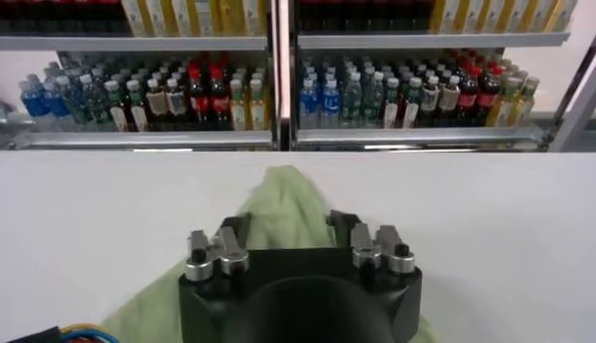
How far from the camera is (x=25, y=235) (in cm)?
17.2

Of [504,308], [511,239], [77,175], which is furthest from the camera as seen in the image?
[77,175]

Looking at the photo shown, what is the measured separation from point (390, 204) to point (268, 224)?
0.077m

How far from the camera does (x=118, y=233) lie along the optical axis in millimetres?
175

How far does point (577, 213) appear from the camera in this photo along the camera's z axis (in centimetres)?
19.2

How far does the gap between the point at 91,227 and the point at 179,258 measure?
2.34 inches

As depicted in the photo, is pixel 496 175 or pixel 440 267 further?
pixel 496 175

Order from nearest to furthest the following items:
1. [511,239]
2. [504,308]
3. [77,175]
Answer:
[504,308], [511,239], [77,175]

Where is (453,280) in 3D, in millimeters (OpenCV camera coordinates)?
(77, 53, 156)

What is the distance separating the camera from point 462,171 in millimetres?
221

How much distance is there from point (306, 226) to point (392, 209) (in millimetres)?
55

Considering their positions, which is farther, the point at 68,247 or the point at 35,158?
the point at 35,158

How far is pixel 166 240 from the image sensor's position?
6.76 inches

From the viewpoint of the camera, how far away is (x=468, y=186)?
0.210 metres

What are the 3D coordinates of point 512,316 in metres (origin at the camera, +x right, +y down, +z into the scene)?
(0.098, 0.065, 0.142)

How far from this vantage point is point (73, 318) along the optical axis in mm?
138

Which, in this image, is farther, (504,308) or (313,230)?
(313,230)

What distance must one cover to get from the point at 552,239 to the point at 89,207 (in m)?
0.277

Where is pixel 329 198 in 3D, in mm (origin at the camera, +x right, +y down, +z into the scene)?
(18, 15, 200)

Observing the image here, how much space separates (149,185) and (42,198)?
65 mm

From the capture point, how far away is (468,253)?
168 mm

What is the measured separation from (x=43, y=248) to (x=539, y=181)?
0.314 m

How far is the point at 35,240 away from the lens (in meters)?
0.170
